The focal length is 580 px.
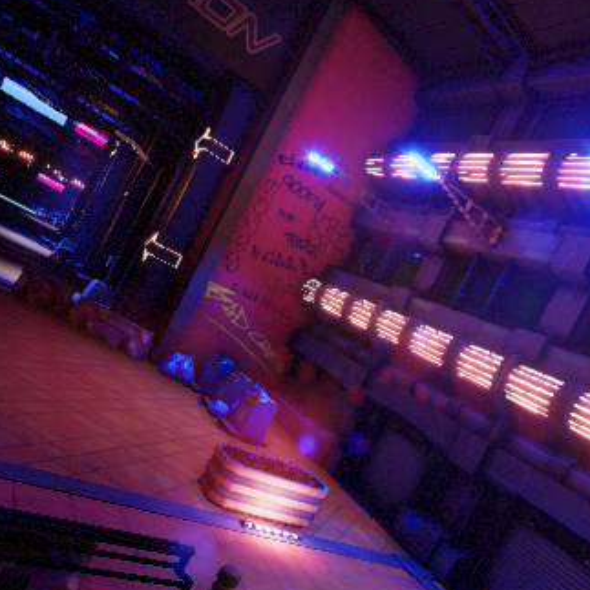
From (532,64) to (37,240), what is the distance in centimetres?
2887

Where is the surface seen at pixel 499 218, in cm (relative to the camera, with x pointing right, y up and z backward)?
(523, 187, -1469)

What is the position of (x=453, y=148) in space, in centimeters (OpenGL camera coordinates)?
(472, 414, -1741)

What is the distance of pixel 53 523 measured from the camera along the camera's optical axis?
4656 mm

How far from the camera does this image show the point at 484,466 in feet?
37.0

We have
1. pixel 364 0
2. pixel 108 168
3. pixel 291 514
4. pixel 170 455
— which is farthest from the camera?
pixel 108 168

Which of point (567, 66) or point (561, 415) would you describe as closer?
point (561, 415)

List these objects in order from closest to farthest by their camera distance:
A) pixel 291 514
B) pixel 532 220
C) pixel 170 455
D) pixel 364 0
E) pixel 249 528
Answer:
pixel 249 528, pixel 291 514, pixel 170 455, pixel 532 220, pixel 364 0

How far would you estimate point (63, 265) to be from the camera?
27748mm

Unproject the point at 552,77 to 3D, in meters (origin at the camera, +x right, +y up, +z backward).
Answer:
(6.64, 5.44, -15.17)

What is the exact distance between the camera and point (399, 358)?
15.9 meters

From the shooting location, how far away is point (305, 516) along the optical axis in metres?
10.4

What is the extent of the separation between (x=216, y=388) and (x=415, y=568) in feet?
26.7

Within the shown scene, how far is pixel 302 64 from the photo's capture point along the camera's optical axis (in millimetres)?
18721

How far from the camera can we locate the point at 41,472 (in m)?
8.22

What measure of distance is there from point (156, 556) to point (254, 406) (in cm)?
753

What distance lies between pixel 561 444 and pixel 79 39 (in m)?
20.5

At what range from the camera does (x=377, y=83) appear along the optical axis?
786 inches

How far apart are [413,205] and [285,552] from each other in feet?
40.4

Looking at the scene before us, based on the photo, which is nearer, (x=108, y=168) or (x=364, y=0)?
(x=364, y=0)

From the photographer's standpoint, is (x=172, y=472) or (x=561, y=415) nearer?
(x=561, y=415)

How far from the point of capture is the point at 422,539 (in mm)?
11555

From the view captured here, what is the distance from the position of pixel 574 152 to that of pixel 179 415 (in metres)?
10.9
